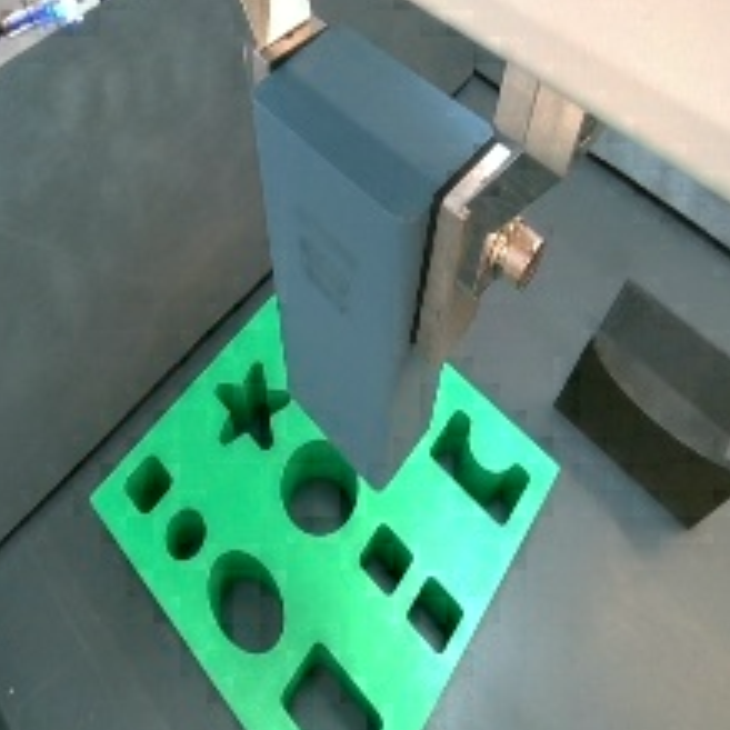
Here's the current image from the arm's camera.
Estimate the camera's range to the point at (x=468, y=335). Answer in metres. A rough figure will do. About 0.48 metres
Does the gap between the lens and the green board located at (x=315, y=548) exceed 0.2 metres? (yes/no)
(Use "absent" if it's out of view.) Yes
